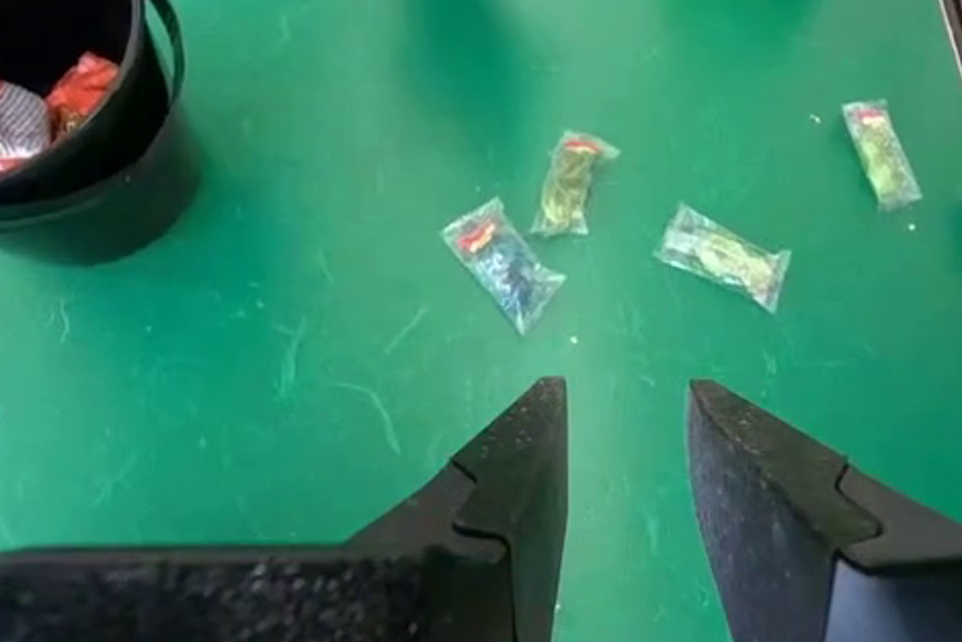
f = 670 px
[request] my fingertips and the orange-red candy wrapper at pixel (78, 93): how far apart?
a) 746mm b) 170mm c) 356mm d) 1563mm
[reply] c)
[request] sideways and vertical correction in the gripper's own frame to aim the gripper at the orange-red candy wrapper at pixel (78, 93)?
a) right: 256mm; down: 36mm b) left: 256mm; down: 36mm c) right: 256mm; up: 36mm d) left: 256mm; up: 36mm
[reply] d)
